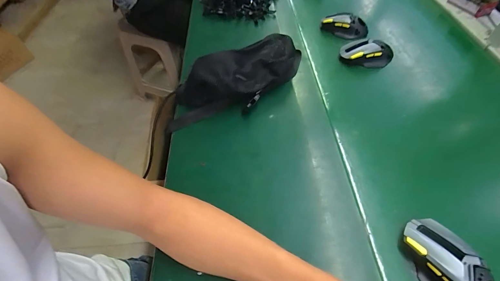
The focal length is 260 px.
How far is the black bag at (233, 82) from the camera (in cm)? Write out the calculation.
Opposite edges: (175, 98), (301, 58)
Real span ≈ 26.7 cm
Apparent span = √((301 − 175)² + (98 − 58)²) = 132 px
Depth = focal length × real span / apparent span = 260 × 26.7 / 132 = 52.6 cm
